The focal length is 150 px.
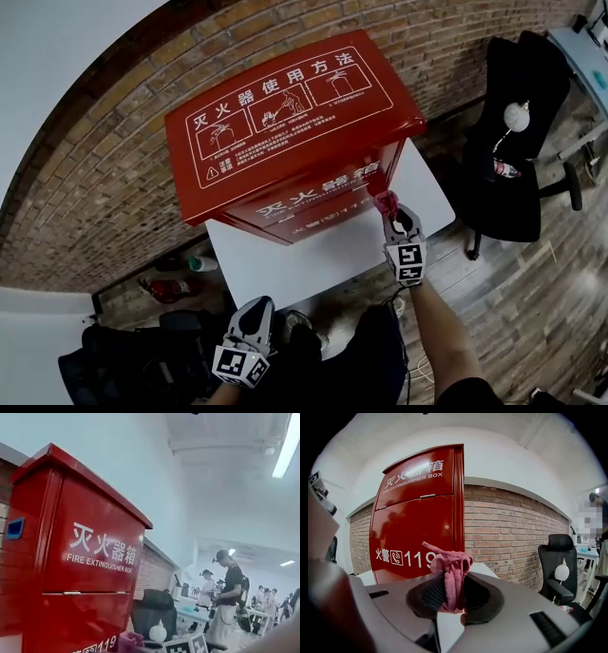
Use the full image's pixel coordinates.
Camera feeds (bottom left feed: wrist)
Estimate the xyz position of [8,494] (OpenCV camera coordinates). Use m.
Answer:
(-0.495, -0.183, 0.436)

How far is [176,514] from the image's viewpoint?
8.352 ft

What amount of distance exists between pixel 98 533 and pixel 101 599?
5.61 inches

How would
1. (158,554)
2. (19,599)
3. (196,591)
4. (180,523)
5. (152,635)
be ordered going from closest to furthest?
(19,599), (152,635), (158,554), (180,523), (196,591)

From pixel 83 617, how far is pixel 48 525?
0.621 ft

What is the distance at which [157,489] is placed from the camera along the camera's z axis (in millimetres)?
1640

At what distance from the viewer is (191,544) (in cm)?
401.3

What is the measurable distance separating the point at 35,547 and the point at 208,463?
3.17 m

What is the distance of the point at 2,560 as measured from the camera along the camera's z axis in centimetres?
21.5

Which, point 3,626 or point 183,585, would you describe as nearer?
point 3,626

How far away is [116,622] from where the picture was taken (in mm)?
358

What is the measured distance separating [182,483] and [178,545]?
1051 mm

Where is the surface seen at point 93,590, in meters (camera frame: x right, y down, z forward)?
(-0.106, 0.111, 0.277)

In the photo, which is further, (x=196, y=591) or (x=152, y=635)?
(x=196, y=591)

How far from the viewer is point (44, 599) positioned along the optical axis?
6.93 inches

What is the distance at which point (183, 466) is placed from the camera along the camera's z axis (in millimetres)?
3030

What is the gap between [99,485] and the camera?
0.931 feet

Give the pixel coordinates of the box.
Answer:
[69, 584]
